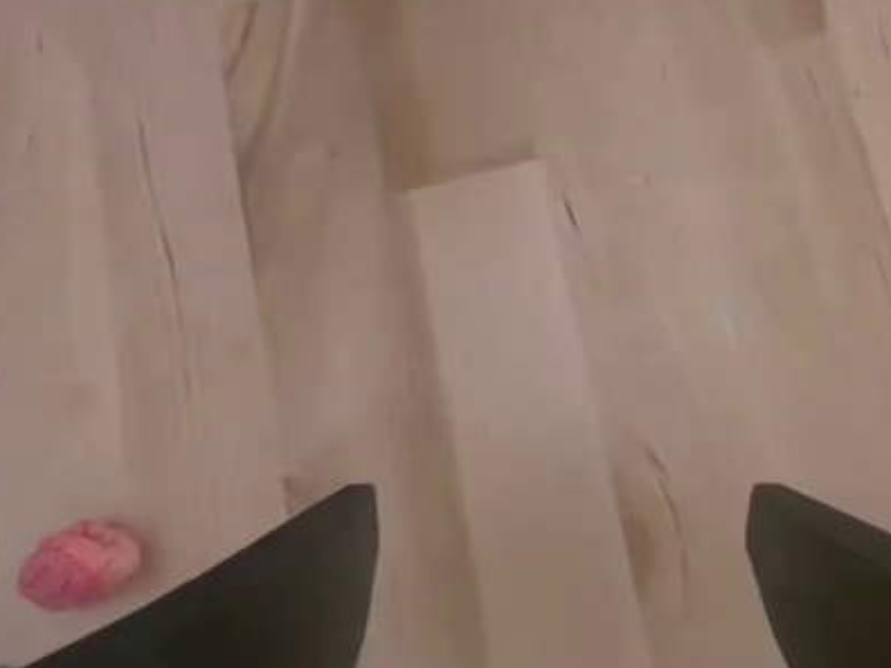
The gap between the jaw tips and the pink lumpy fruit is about 154 mm.
